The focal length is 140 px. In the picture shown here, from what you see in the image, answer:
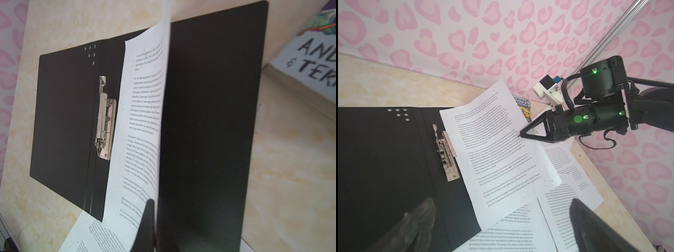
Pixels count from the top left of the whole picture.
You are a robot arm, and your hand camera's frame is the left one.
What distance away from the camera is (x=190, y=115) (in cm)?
18.5

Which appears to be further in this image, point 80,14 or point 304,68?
point 80,14

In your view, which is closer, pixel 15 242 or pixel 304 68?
pixel 304 68

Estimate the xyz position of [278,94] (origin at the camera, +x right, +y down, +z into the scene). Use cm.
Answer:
(10.9, -3.0, 15.4)

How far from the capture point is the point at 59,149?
29.7 centimetres

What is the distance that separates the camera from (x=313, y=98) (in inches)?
5.19

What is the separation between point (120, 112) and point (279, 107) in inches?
8.06

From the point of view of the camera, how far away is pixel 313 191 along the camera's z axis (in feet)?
0.468

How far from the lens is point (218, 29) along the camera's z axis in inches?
6.97

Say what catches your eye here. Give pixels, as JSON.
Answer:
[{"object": "paperback book", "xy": [324, 65]}]

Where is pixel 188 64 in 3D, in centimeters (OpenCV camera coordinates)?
(2.5, -7.5, 18.9)

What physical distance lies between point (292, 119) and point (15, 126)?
25.52 inches

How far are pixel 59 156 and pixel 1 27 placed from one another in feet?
1.565

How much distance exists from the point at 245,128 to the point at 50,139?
39.8 cm

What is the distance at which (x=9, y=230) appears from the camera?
1.274ft

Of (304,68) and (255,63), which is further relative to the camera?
(255,63)

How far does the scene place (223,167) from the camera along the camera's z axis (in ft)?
0.552

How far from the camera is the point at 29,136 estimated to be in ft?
1.171
